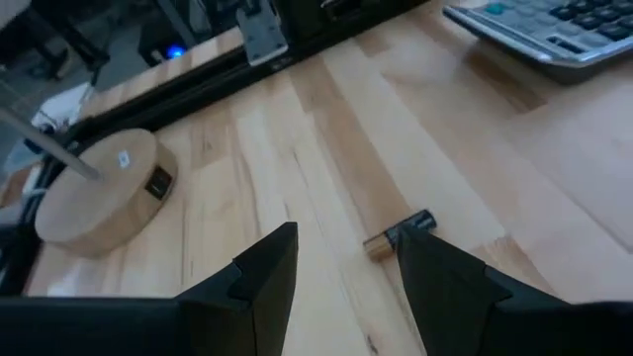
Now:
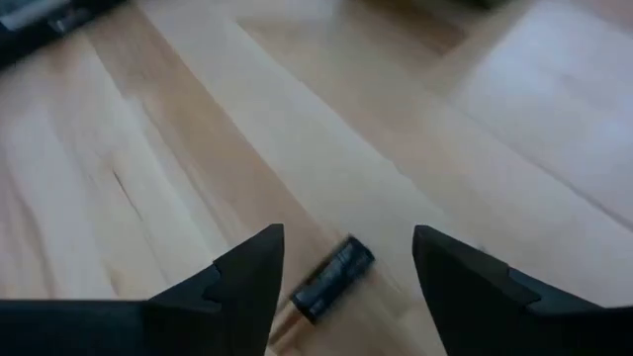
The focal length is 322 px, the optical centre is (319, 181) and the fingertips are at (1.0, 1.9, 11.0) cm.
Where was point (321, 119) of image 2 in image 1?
[423, 141]
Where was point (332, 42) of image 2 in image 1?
[444, 93]
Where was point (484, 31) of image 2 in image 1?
[559, 100]
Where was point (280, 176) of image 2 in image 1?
[389, 171]
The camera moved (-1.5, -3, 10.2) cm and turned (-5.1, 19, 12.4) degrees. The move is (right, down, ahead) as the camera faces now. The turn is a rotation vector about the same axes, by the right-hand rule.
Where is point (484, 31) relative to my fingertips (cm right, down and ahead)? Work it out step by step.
Match in image 1: (559, 100)
Lens distortion: small
With the camera's turn undone = (559, 100) rotated by (5.1, -19, -12.4) degrees = (405, 51)
Parallax in x = 405 - 484 = -79 px
Pixels from centre = 405 - 319 = 86 px
Depth = (focal length * move right - pixels from centre * move ahead) / parallax = (322 * (-1.5) - 86 * 10.2) / (-79) = (-483 - 877.2) / (-79) = -1360.2 / (-79) = 17.2 cm
Right of the camera: about 8.9 cm
Down from the camera: about -8.2 cm
Offset = (right, down, depth) - fingertips = (8.9, -8.2, 17.2) - (1.0, 1.9, 11.0) = (7.9, -10.1, 6.2) cm
Would the fingertips close on that exact spot? no
